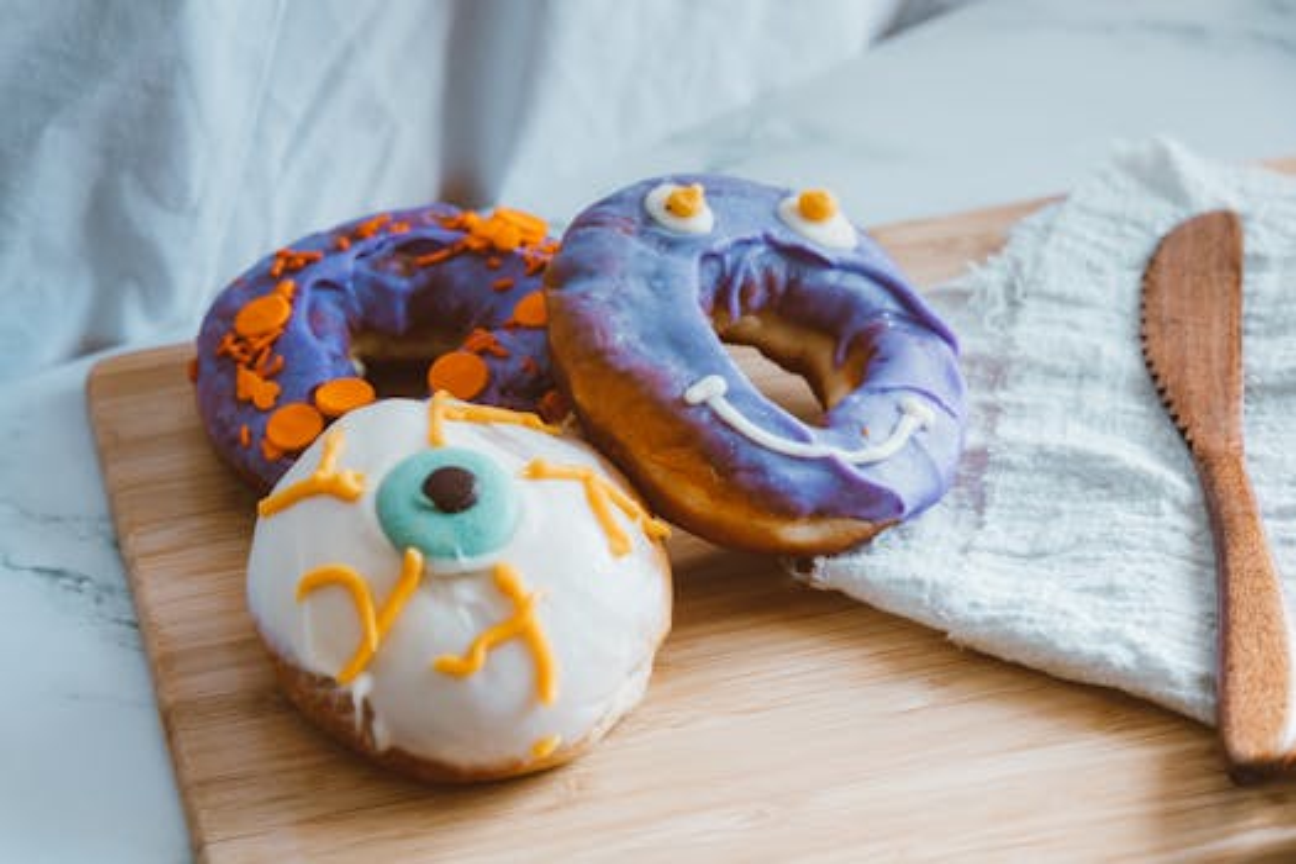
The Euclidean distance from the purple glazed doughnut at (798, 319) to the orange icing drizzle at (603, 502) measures 3.7 inches.
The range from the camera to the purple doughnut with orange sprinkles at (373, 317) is 26.3 inches.
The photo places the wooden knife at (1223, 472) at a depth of 24.8 inches.
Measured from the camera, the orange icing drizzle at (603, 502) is 22.9 inches away.
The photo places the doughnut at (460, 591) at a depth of 22.1 inches.
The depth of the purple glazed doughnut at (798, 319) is 25.8 inches.
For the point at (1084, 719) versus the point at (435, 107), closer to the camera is the point at (1084, 719).
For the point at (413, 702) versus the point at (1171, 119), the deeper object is the point at (1171, 119).
